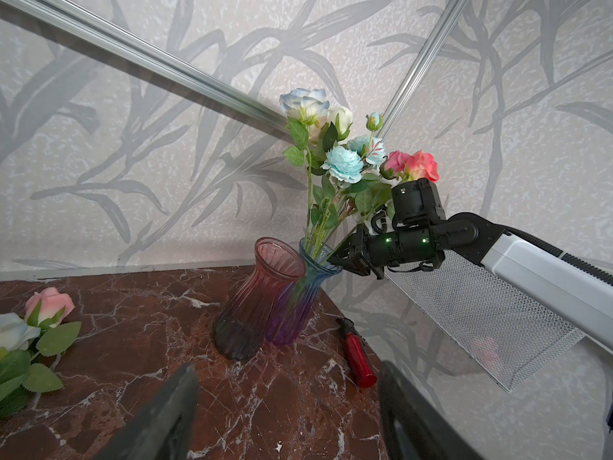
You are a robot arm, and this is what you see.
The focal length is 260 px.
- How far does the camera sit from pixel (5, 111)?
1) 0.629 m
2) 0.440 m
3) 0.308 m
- 3
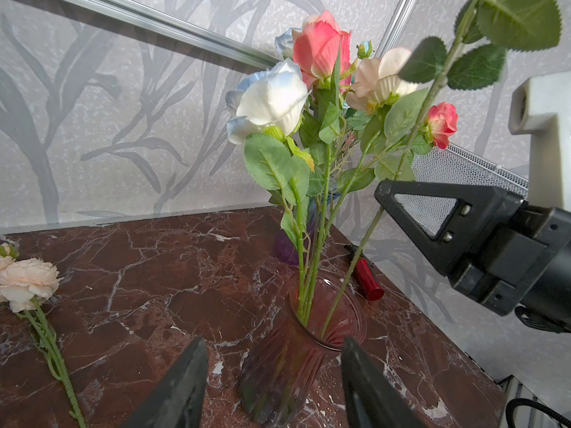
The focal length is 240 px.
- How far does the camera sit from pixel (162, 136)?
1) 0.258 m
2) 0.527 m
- 2
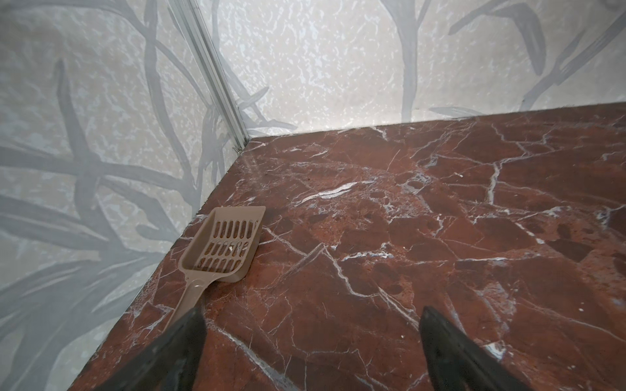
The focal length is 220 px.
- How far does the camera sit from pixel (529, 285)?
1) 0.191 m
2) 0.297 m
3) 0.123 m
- 1
